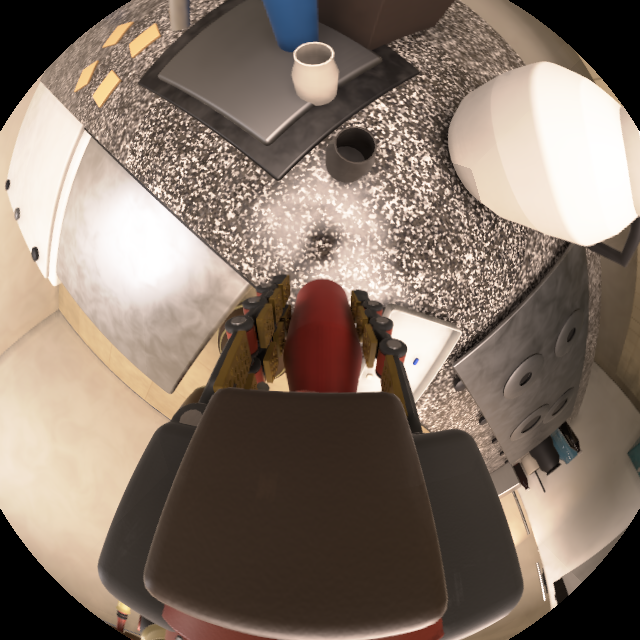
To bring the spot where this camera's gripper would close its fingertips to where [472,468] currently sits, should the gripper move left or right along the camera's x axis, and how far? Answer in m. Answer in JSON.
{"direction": "right", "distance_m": 0.035}

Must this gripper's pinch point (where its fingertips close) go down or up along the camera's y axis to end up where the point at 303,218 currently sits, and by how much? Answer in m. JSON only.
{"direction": "up", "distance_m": 0.143}

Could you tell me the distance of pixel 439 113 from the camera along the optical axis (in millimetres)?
209

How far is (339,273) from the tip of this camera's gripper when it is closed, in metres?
0.19

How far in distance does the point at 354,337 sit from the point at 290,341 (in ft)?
0.13

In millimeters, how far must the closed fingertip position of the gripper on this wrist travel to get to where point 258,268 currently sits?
216

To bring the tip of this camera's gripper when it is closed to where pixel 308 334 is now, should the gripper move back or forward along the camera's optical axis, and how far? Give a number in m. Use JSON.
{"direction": "back", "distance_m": 0.037}

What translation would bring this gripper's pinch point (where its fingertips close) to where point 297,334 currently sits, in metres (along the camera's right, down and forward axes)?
(-0.014, 0.016, -0.032)

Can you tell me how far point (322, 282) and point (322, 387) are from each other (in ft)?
0.41

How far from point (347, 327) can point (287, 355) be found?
4.2 centimetres

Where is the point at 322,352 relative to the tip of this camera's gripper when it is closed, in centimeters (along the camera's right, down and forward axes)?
(0.1, 2.5, -5.0)

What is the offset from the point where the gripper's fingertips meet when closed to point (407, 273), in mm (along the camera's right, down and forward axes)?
(144, -69, 175)

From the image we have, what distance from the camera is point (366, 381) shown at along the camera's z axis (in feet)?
1.48

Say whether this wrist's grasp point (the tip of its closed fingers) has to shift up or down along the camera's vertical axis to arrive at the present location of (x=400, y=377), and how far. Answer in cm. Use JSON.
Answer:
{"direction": "down", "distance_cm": 3.2}

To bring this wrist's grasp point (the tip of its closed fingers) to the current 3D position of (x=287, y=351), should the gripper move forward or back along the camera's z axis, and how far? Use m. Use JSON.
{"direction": "back", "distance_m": 0.033}

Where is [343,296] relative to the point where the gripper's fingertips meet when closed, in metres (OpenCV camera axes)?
(0.021, -0.013, 0.029)

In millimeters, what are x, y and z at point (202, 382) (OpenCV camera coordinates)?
(-1016, 540, 1701)

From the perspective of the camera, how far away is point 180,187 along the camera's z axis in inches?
10.83

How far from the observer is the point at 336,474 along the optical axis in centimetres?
2.1

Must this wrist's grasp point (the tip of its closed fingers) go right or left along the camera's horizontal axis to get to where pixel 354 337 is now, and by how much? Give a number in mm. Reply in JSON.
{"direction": "right", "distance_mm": 21}
